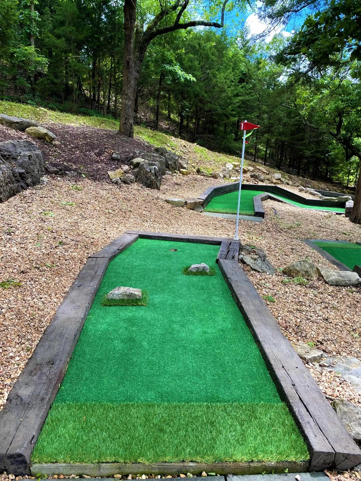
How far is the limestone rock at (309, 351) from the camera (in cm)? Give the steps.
Edges: (291, 344), (322, 357)
Real span ≈ 24.2 cm
Span in the image = √((322 − 291)² + (357 − 344)²) = 34 px
Focal length ≈ 290 px
Depth = focal length × real span / span in the image = 290 × 24.2 / 34 = 206.4 cm
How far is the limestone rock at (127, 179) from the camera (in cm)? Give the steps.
Edges: (120, 179), (135, 179)
Real span ≈ 35.6 cm
Span in the image = 135 − 120 = 15 px
Depth = focal length × real span / span in the image = 290 × 35.6 / 15 = 688.3 cm
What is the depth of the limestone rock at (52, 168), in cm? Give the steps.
Edges: (44, 165), (59, 172)
Real span ≈ 34.8 cm
Span in the image = √((59 − 44)² + (172 − 165)²) = 17 px
Depth = focal length × real span / span in the image = 290 × 34.8 / 17 = 593.6 cm
